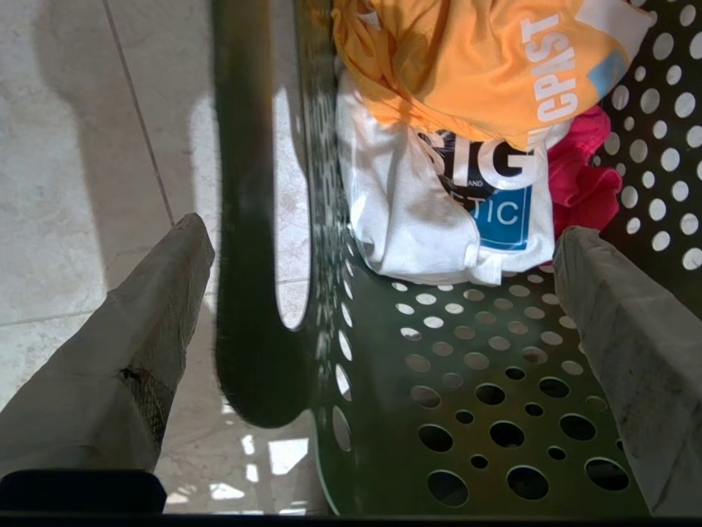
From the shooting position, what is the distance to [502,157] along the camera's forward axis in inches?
13.36

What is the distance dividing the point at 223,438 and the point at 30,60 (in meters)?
0.430

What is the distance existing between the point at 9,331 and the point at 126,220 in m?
0.177

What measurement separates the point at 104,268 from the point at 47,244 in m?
0.055

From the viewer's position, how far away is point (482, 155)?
34.2cm

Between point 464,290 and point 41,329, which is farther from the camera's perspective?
point 41,329

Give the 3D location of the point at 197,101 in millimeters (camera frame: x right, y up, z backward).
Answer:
(-136, 143, -418)

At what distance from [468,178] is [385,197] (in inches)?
2.49

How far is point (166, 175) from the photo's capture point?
0.438 m

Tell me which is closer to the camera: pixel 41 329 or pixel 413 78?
pixel 413 78

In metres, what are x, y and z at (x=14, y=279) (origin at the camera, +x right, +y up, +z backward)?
(-0.334, -0.016, -0.461)

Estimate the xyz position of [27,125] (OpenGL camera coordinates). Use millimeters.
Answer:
(-287, 122, -414)

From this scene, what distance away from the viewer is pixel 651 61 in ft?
1.110

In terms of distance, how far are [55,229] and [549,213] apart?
1.434 feet

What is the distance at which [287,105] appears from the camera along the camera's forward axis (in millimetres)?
422

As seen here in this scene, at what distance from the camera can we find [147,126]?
42.1cm

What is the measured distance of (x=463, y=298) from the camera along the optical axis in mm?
338

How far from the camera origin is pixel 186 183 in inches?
17.44

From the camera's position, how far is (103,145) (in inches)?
16.66

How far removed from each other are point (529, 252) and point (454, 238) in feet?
0.220
